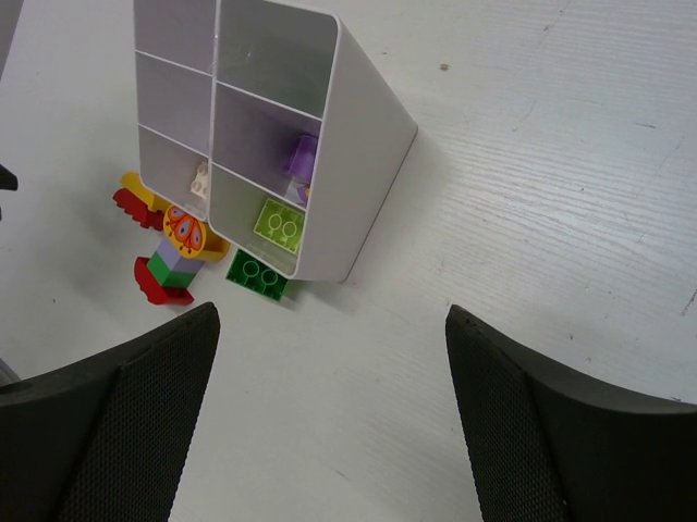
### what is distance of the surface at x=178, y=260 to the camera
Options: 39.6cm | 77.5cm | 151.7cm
39.6cm

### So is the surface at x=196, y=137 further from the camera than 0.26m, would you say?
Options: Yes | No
Yes

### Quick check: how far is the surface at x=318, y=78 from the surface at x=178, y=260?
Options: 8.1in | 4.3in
8.1in

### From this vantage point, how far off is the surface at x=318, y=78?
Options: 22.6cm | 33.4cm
33.4cm

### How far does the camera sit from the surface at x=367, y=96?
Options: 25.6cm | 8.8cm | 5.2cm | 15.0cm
25.6cm

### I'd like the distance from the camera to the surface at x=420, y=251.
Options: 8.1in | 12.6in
12.6in

